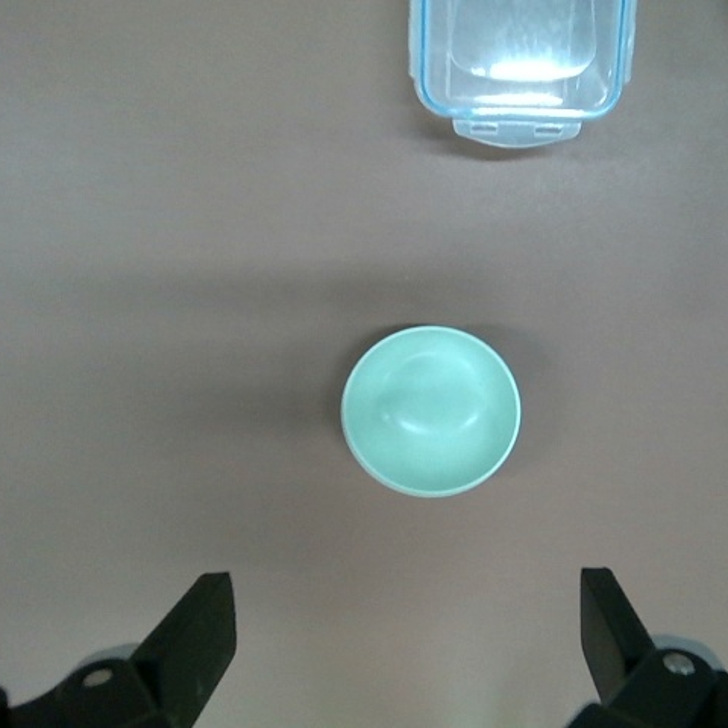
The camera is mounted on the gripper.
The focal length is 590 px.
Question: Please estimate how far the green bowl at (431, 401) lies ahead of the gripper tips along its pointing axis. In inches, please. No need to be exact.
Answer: 12 inches.

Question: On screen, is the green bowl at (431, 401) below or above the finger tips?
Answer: Above.

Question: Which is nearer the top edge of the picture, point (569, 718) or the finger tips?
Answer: The finger tips.

